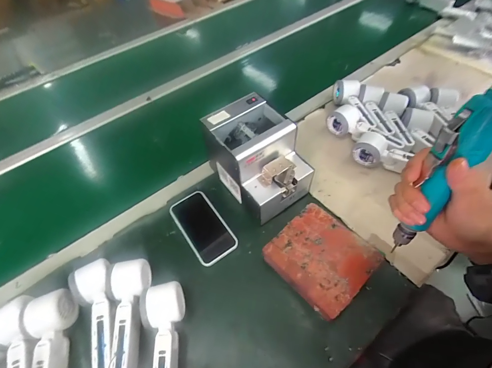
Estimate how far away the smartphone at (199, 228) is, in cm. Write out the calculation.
Edge pixels: (183, 198), (223, 257)
True size parallel to the image plane ~ 13.4 cm
Apparent size = sqrt((223 - 183)**2 + (257 - 198)**2) = 71 px
Focal length ~ 260 px
Distance from the camera = focal length * true size / apparent size = 260 * 13.4 / 71 = 49.1 cm
